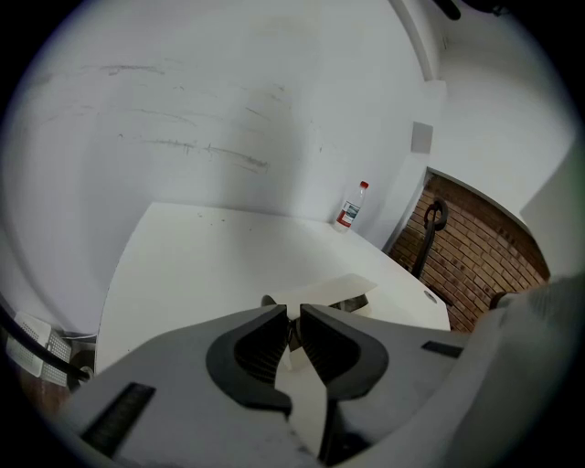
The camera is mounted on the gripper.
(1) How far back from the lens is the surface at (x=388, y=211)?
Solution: 94.6 centimetres or so.
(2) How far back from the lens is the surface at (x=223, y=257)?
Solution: 20.1 centimetres or so.
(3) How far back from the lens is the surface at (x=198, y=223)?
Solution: 24.5 centimetres or so.
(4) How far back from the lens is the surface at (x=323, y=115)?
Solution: 35.3 centimetres or so.
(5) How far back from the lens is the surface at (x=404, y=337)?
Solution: 4.5 centimetres or so.
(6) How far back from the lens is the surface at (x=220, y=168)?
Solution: 29.3 centimetres or so.
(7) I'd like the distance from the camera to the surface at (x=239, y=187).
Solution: 34.5 centimetres from the camera.
